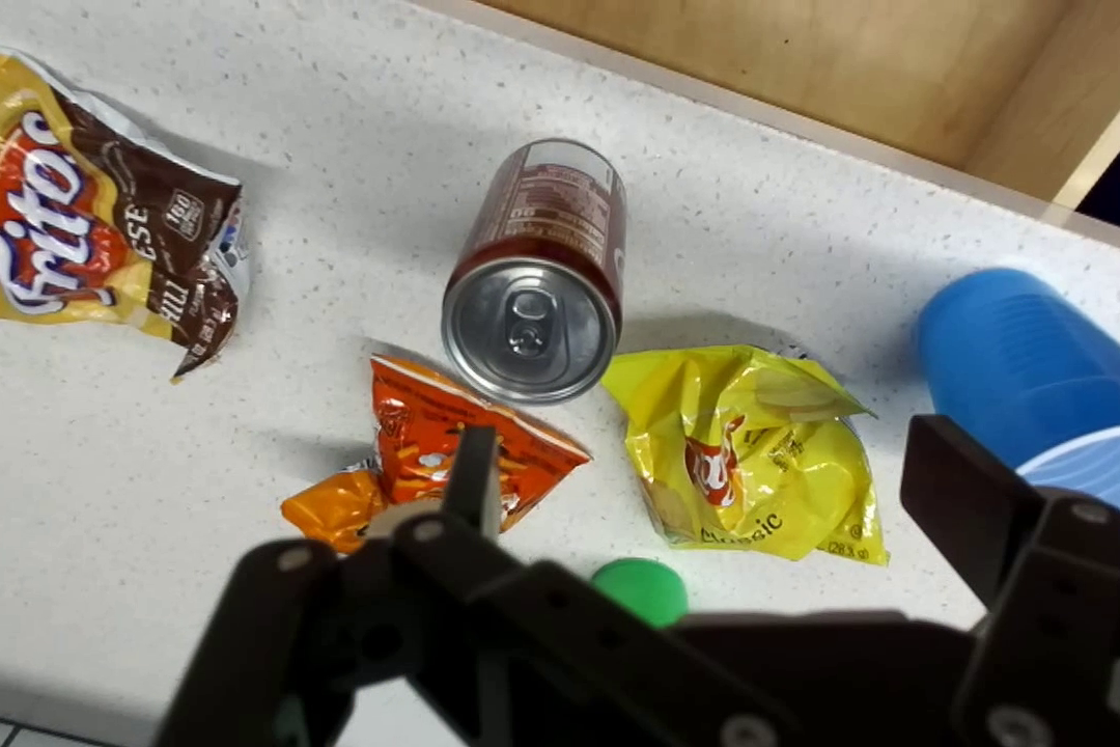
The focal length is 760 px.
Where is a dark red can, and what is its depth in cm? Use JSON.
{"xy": [554, 228], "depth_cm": 23.0}
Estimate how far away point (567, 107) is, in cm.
29.4
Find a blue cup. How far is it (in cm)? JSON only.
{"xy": [1041, 364], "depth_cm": 25.8}
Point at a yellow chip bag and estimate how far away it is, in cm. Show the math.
Pixel: (751, 458)
Endpoints: (625, 444), (865, 458)
Size in the image = √((865 - 625)² + (458 - 444)²) = 240 px
True size ≈ 10.9 cm
Depth = focal length × true size / size in the image = 760 × 10.9 / 240 = 34.5 cm
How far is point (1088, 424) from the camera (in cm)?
22.2
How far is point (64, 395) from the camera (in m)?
0.404
